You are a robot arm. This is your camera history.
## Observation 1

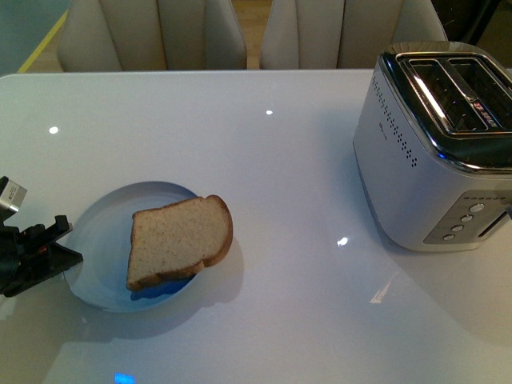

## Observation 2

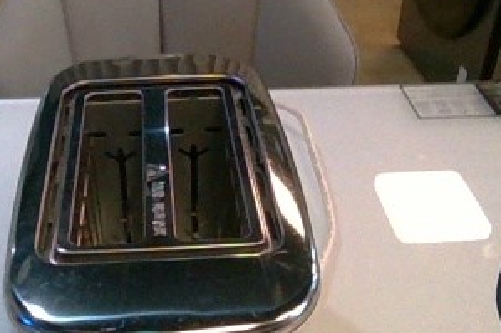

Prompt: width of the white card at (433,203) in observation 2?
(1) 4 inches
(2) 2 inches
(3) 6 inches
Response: (1) 4 inches

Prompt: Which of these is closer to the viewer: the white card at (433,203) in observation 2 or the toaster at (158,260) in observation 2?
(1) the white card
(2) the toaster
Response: (2) the toaster

